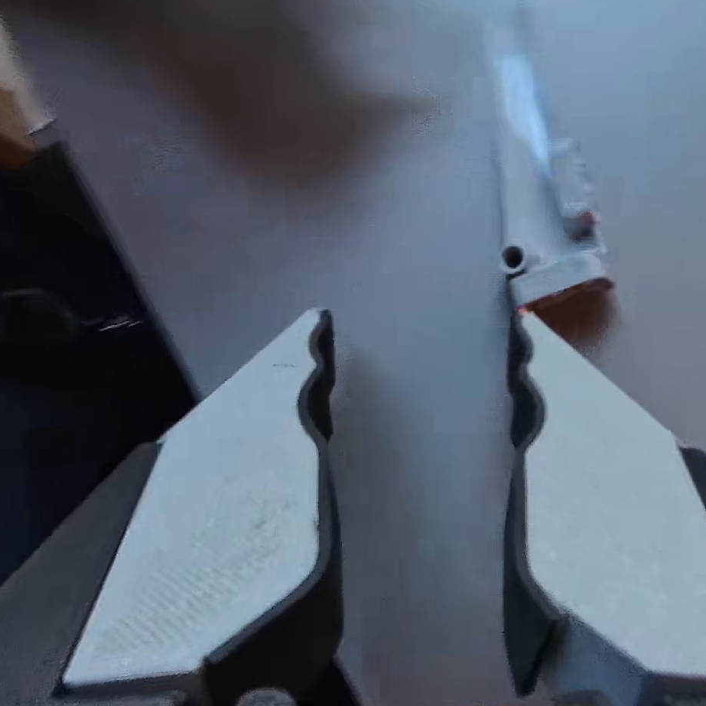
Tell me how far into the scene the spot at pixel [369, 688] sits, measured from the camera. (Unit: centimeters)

14.9 cm

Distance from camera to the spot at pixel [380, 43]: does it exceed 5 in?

Yes

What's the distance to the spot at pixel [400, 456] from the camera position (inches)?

6.2 in

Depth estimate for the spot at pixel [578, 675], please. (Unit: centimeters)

6.5 cm

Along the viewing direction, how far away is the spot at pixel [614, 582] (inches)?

2.7 in

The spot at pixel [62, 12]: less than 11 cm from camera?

No

